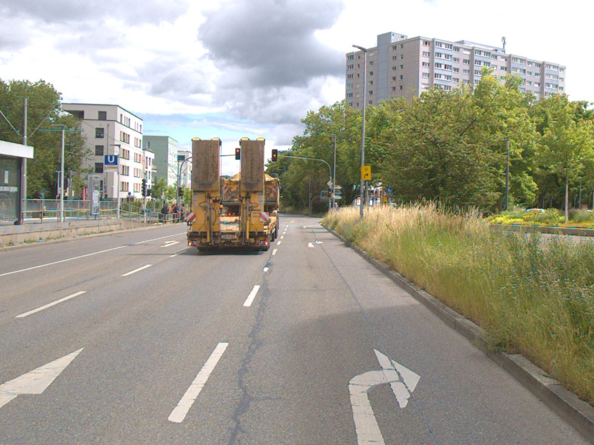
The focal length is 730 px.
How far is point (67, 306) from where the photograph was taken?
448 inches

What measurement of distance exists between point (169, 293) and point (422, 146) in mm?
19258

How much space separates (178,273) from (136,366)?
10007mm

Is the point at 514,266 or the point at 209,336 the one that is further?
the point at 514,266

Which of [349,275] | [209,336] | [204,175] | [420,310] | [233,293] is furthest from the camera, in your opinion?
[204,175]

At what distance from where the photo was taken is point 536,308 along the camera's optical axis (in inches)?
279

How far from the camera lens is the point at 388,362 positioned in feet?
23.8

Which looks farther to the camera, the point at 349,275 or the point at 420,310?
the point at 349,275

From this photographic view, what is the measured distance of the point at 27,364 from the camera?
7.28m

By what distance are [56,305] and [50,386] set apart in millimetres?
5339

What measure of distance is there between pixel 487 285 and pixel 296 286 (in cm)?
564

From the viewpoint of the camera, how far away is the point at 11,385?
639cm

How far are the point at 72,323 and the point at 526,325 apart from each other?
19.3ft

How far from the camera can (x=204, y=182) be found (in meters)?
22.6

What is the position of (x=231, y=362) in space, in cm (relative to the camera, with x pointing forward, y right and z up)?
(727, -64, -131)

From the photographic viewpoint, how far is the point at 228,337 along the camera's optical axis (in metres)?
8.58

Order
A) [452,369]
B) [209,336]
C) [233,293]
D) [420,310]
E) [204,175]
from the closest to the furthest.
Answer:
[452,369]
[209,336]
[420,310]
[233,293]
[204,175]

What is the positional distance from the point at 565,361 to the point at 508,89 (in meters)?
59.0

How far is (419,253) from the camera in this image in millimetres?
13799

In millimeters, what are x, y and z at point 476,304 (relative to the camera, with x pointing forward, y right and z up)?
(8818, 2190, -947)

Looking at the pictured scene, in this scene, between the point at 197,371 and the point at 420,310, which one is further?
the point at 420,310

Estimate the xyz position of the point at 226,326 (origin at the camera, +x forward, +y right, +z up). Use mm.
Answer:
(9465, -902, -1265)

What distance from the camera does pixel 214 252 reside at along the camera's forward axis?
24.8 meters
